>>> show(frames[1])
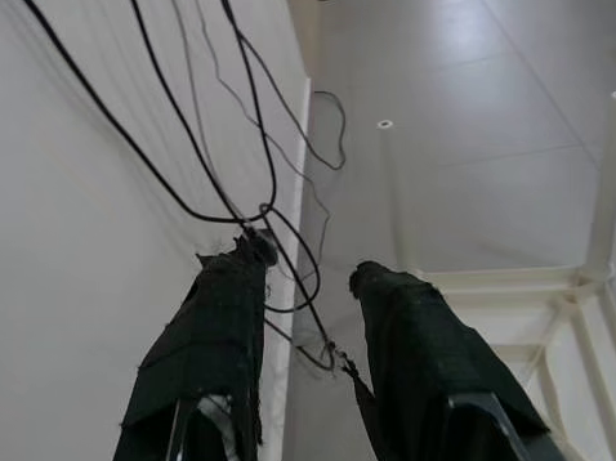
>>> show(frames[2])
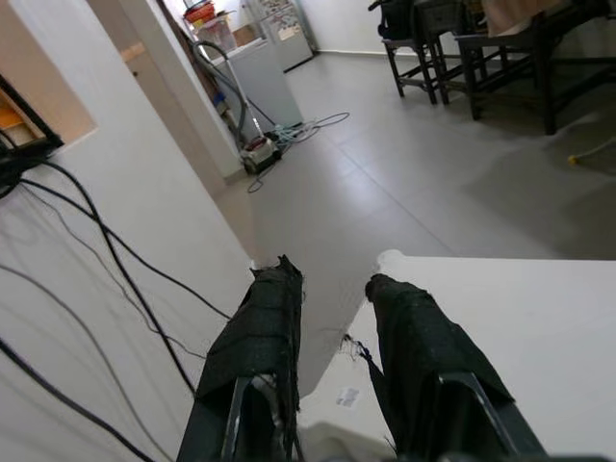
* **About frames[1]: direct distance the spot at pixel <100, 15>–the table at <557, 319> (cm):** 85.5
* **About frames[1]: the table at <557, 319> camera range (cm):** 94.4
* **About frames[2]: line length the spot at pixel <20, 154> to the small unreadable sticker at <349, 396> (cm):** 54.6
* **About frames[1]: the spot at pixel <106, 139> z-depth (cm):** 45.2
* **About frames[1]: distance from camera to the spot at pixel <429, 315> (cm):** 8.0
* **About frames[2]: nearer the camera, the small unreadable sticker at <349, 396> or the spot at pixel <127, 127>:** small unreadable sticker at <349, 396>
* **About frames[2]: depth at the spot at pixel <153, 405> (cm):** 56.1
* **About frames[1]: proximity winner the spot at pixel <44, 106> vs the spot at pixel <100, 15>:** spot at pixel <44, 106>
